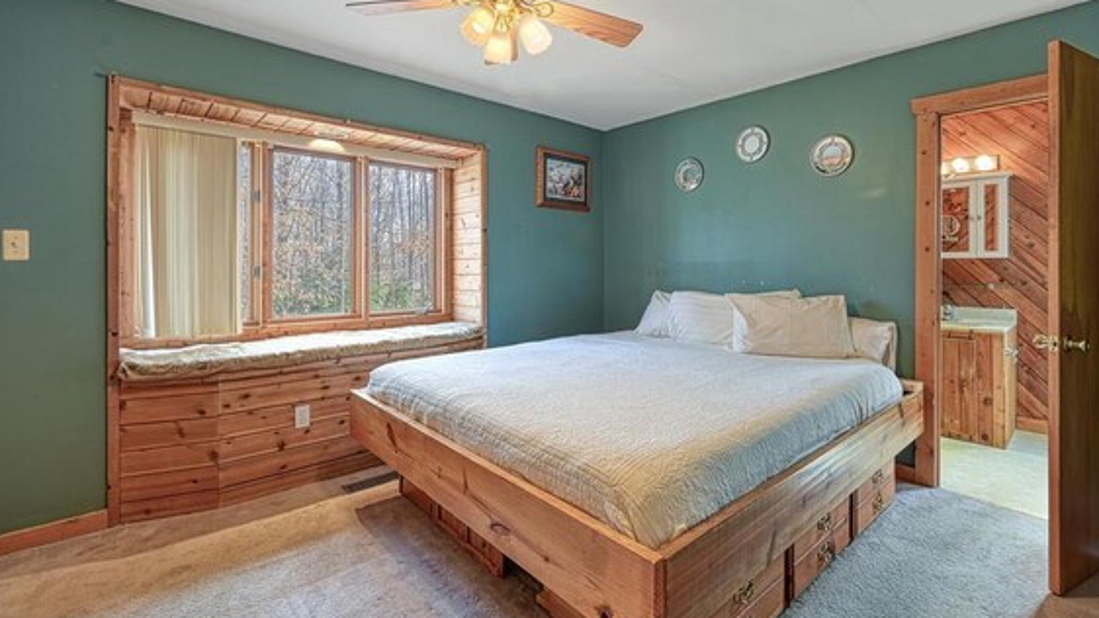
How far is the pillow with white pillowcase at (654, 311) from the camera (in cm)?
387.1
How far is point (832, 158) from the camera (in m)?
3.20
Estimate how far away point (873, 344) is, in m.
2.87
